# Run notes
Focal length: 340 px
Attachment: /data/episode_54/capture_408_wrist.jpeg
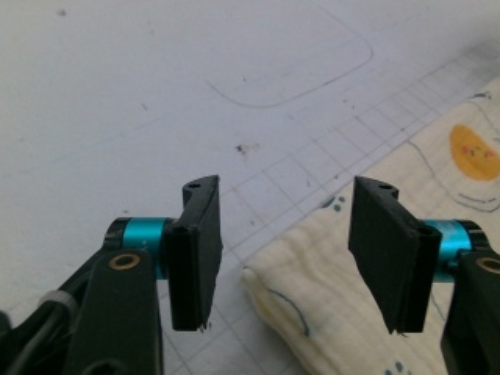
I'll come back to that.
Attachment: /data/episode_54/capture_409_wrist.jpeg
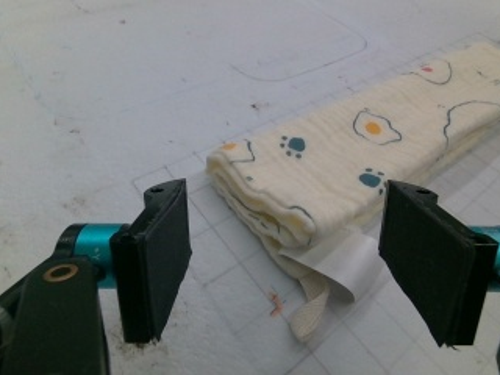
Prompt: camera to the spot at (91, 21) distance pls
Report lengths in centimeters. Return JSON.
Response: {"value_cm": 28.9}

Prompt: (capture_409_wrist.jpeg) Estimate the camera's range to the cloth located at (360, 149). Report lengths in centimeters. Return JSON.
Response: {"value_cm": 18.6}

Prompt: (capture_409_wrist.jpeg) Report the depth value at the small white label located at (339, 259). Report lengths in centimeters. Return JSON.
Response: {"value_cm": 14.9}

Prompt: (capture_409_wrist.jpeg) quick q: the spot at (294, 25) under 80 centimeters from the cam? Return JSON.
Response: {"value": true}

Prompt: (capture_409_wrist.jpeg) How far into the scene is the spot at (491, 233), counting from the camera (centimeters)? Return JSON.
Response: {"value_cm": 7.6}

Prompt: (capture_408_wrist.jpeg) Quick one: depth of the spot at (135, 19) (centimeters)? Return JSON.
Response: {"value_cm": 23.0}

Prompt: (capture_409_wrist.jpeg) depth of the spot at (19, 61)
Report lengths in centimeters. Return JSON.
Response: {"value_cm": 24.0}

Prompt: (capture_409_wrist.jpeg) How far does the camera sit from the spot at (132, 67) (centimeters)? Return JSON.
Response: {"value_cm": 25.1}

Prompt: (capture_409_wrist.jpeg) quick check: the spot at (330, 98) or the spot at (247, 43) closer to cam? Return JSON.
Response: {"value": "spot at (330, 98)"}

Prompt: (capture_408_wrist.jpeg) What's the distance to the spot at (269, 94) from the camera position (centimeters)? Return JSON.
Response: {"value_cm": 21.0}

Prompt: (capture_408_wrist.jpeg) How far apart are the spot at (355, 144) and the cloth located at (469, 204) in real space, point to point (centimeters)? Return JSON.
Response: {"value_cm": 6.9}

